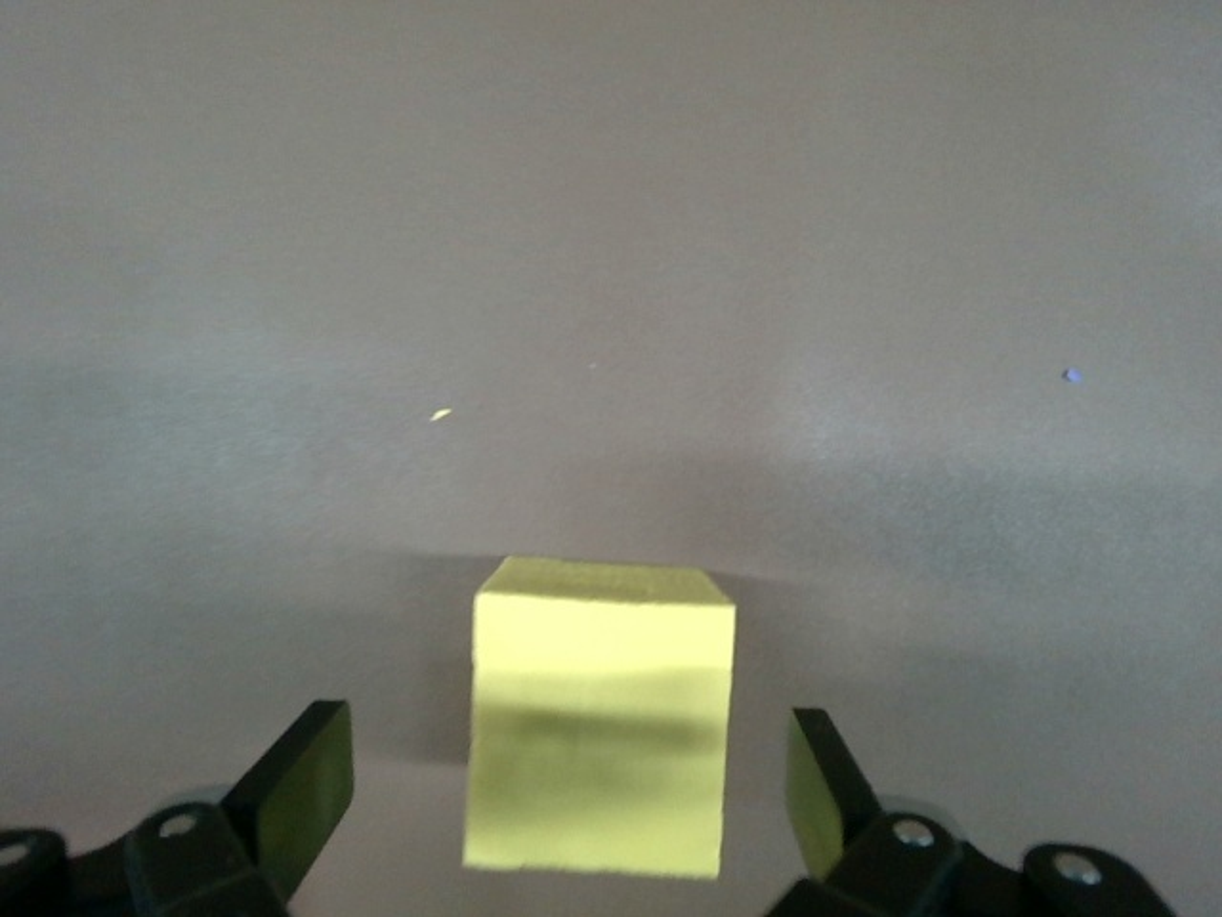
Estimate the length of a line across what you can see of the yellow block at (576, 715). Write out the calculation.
Actual size ≈ 5.8 cm
Edge pixels: (474, 711), (726, 722)
Size in pixels = √((726 − 474)² + (722 − 711)²) = 252 px
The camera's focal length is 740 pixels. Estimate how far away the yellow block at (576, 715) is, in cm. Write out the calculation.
Depth = focal length × actual size ÷ size in pixels = 740 × 5.8 ÷ 252 = 17.0 cm
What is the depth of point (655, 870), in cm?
17.0
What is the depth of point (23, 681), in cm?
22.4
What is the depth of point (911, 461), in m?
0.231
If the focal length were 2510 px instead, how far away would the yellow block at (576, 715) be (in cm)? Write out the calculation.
Depth = focal length × actual size ÷ size in pixels = 2510 × 5.8 ÷ 252 = 57.8 cm
